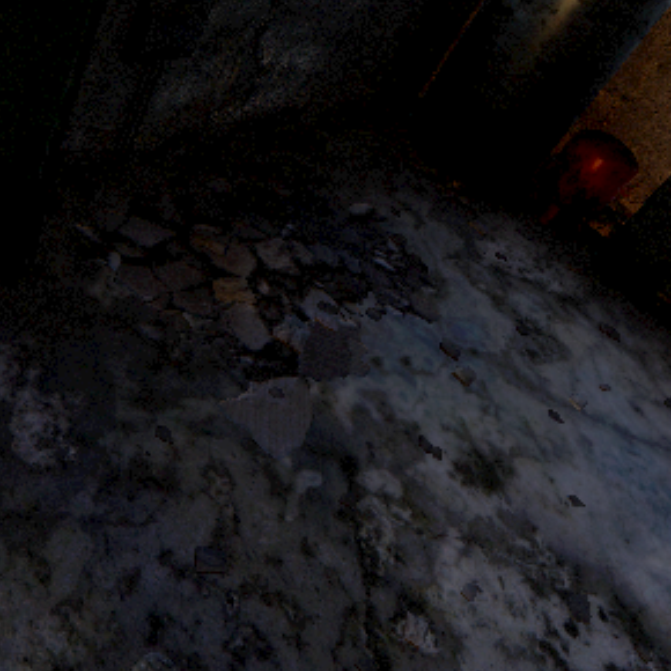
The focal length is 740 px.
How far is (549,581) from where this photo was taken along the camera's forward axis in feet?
15.3

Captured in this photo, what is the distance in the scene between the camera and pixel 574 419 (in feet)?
19.4

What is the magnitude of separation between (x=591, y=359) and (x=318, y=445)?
3.14 m

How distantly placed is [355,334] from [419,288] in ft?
3.43

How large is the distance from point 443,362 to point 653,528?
5.51ft

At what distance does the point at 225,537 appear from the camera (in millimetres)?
3727

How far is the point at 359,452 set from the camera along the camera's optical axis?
458cm

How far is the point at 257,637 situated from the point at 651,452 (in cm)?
377

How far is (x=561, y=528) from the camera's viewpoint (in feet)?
16.5

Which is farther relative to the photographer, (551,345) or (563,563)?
(551,345)

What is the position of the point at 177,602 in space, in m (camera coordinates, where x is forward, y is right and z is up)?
(3.39, -0.73, -1.17)

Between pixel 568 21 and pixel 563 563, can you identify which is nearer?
pixel 563 563

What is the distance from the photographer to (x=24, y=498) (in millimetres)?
3296

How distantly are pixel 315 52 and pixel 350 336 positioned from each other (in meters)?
2.65

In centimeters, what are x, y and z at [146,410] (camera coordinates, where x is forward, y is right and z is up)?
(397, -104, -39)

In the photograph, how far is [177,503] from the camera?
3705 mm

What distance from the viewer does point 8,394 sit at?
3.58 metres

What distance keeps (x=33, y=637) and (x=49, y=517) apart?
52 cm

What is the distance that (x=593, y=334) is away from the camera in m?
6.98

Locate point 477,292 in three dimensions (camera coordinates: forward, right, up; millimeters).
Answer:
(6527, 1138, 402)
